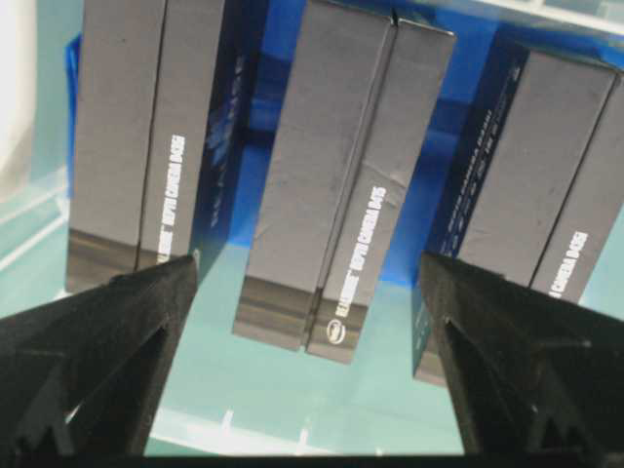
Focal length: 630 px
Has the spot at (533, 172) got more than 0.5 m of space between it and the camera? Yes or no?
No.

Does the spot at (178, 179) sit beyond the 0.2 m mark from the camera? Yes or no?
Yes.

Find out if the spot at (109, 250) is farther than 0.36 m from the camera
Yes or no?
No.

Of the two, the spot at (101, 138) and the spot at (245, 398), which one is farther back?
spot at (245, 398)

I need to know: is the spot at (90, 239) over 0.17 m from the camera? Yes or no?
Yes.

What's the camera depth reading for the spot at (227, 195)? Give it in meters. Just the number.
0.33

